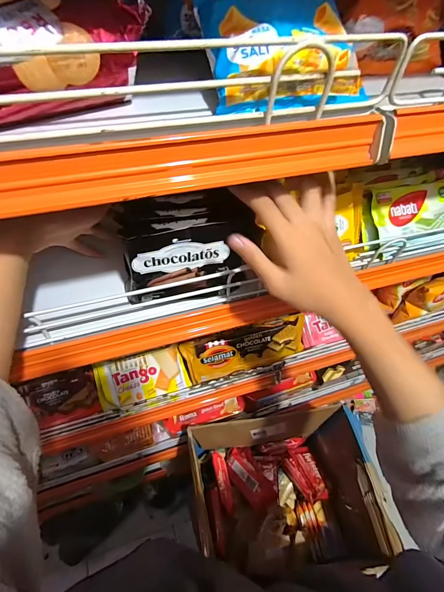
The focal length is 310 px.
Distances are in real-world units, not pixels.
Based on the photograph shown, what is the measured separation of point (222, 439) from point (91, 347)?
1.416 ft

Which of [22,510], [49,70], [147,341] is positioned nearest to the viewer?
[49,70]

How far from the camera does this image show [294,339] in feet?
1.869

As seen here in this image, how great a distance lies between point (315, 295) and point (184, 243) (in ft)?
0.457

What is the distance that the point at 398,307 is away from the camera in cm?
62.4

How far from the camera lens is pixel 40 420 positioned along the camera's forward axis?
48.2 centimetres

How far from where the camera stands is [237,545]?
64.0 cm

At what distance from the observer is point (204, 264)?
0.346 metres

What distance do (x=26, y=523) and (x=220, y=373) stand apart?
37.7 centimetres

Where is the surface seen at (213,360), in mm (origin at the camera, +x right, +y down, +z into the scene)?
(-15, 113, 544)

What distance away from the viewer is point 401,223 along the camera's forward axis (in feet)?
1.367

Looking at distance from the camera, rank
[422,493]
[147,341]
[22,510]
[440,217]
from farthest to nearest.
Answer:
[440,217] → [147,341] → [422,493] → [22,510]

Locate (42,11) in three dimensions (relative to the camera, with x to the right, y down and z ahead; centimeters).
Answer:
(-9.6, -15.2, 16.6)

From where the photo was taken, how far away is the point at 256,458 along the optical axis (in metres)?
0.785

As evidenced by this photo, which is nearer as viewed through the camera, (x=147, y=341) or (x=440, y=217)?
(x=147, y=341)

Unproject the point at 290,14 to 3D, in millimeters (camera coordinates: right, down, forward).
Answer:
(45, -183, 204)

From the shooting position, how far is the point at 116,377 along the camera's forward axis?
20.08 inches

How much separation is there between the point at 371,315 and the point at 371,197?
0.216m

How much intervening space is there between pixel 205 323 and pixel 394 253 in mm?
265

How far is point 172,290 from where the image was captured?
359mm

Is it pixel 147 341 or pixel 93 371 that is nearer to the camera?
pixel 147 341

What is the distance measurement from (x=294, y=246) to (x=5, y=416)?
253mm

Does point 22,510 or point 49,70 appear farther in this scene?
point 22,510
